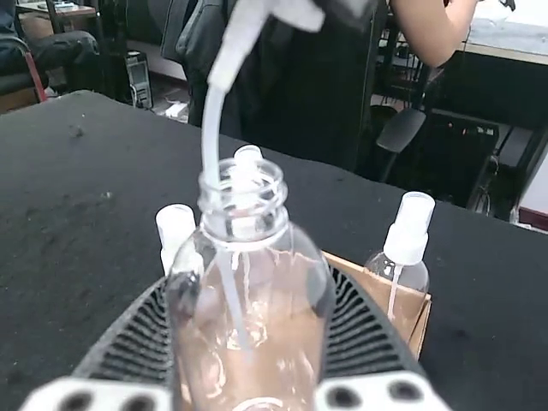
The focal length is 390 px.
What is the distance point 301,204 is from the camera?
0.504 meters

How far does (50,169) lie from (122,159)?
9.5 cm

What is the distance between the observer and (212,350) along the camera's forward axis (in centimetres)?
10.6

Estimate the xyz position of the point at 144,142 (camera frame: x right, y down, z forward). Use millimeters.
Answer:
(-197, -91, 614)

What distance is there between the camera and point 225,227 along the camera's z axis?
9.8cm

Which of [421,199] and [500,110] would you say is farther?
[500,110]

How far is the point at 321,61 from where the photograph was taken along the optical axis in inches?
27.91

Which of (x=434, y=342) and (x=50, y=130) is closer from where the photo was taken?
(x=434, y=342)

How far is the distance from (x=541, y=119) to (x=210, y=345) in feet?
5.275

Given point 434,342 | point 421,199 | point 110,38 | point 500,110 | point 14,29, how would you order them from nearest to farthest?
point 421,199, point 434,342, point 500,110, point 14,29, point 110,38

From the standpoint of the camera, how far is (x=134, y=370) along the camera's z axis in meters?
0.084

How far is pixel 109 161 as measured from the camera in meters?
0.568

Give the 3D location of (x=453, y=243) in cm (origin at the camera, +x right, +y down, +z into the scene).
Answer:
(20.4, 4.8, 43.4)

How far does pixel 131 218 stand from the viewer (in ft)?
1.539

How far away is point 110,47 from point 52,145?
164.6 cm

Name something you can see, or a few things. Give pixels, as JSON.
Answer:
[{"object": "clear open bottle", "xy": [249, 324]}]

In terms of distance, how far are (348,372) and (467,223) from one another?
1.423 feet

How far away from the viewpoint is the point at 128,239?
44.0 cm
